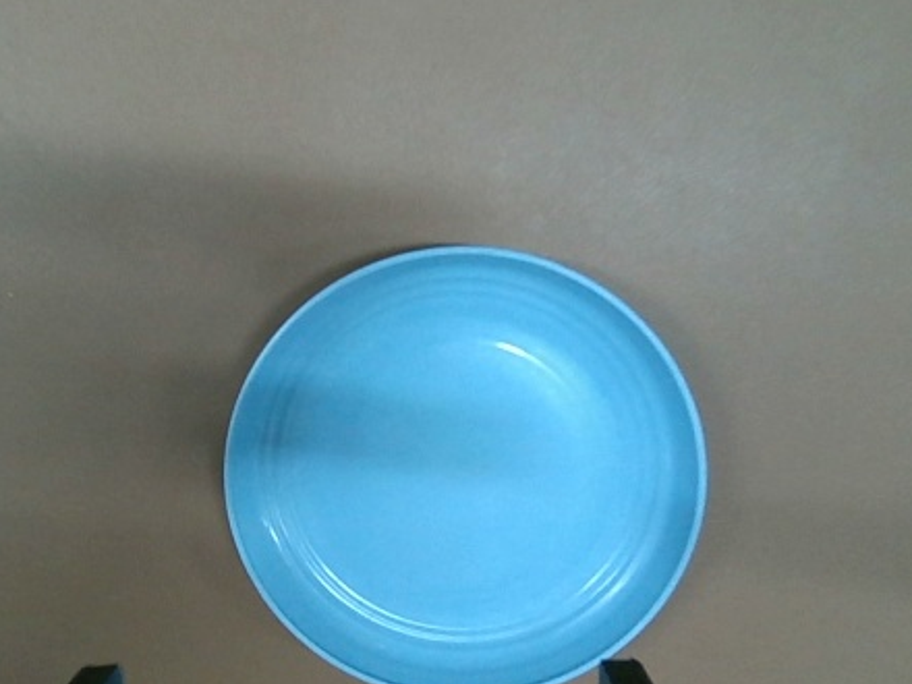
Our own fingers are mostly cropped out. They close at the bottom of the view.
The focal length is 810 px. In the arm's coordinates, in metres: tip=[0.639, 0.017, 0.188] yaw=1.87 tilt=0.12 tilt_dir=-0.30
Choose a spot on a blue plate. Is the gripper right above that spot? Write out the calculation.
Blue plate: pixel (465, 465)
Going straight down, the gripper lands at: (415, 428)
Error right in the picture ≈ 0.021 m
Error up in the picture ≈ -0.017 m
Picture right, in the arm's axes = (cos(yaw), sin(yaw)) = (cos(1.87), sin(1.87)) = (-0.295, 0.956)
Picture up, in the arm's axes = (-sin(yaw), cos(yaw)) = (-0.956, -0.295)
Move = error right · picture right + error up · picture up = 0.021 · (-0.295, 0.956) + (-0.017) · (-0.956, -0.295) = (0.010, 0.025) m
New position = tip + move = (0.639, 0.017) + (0.010, 0.025) = (0.649, 0.042) m
Distance to move = √(0.010² + 0.025²) = 0.027 m
Lined up (within 0.02 m)? 0.027 ≥ 0.02, so no
